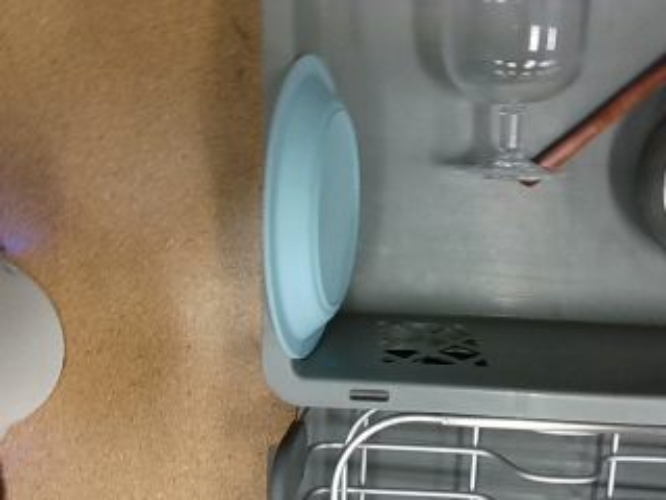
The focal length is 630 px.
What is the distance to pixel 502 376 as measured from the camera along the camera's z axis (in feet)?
1.135

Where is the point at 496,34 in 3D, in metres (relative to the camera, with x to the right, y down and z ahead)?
(0.086, -0.120, 0.360)

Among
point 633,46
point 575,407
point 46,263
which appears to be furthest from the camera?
point 46,263

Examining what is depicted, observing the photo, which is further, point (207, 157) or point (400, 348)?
point (207, 157)

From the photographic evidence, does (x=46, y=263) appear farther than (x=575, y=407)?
Yes

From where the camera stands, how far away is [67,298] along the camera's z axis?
1.621 ft

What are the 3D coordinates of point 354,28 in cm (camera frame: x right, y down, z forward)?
(0.7, -14.4, 41.6)

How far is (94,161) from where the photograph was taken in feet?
1.565

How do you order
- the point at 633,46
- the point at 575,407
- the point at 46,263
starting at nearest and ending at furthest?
the point at 575,407
the point at 633,46
the point at 46,263

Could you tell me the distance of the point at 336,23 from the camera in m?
0.416

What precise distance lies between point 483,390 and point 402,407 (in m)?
0.043

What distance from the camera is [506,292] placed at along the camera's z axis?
440mm

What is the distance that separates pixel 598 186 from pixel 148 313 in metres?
0.341

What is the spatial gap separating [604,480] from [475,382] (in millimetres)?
165

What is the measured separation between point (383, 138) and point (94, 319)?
264mm

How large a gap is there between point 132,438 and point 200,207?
0.637 feet

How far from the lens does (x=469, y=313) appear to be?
17.44 inches

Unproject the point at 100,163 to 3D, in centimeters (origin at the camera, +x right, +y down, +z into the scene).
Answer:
(-18.1, -6.4, 47.7)

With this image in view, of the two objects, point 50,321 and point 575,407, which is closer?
point 575,407

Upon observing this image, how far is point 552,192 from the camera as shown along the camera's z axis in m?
0.430

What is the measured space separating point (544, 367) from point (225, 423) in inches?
10.39

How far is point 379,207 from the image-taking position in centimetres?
43.3

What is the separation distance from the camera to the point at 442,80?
42.0 centimetres
